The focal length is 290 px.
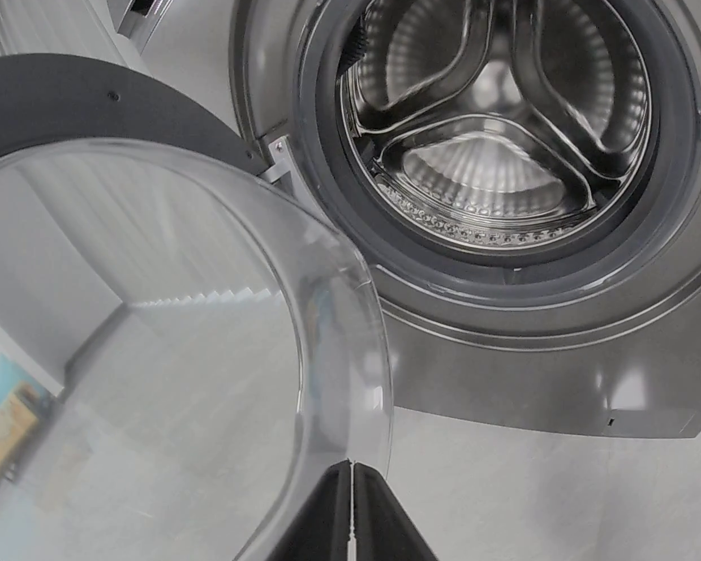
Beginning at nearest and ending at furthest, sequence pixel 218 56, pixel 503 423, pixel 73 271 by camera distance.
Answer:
pixel 218 56
pixel 503 423
pixel 73 271

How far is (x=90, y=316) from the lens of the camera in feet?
7.835

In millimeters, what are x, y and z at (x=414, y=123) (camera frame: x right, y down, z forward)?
(115, -282, 494)

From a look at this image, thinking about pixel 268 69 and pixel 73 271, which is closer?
pixel 268 69

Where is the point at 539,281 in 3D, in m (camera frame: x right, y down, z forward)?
(0.187, -0.003, 0.263)

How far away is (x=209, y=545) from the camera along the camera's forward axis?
1.537ft

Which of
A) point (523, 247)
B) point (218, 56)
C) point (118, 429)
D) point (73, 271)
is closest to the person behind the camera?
point (218, 56)

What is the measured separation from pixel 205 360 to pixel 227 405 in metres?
0.375

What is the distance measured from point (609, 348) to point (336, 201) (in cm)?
33.7

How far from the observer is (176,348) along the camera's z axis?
1402 mm

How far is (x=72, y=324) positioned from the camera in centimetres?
218.8

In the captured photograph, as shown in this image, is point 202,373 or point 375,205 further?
point 202,373

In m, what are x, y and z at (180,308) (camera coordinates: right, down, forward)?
(-1.192, 0.176, 1.887)

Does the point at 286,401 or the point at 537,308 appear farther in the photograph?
the point at 286,401

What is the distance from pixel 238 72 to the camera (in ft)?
0.809

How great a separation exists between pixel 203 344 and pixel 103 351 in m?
1.809

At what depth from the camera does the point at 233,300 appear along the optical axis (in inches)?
60.16

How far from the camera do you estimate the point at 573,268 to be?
237mm

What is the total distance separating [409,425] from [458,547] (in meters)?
0.249

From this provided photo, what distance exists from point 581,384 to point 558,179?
0.323 metres

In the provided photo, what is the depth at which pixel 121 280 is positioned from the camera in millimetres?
2238

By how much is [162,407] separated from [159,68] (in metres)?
1.215

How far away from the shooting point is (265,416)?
74.4 cm
